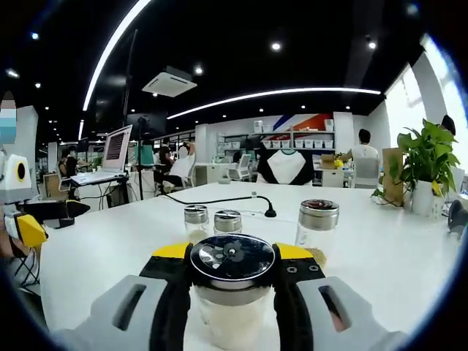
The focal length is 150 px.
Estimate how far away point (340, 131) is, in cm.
372.8
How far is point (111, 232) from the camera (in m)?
0.287
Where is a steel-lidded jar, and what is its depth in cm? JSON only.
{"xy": [228, 219], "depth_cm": 22.8}
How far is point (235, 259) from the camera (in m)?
0.080
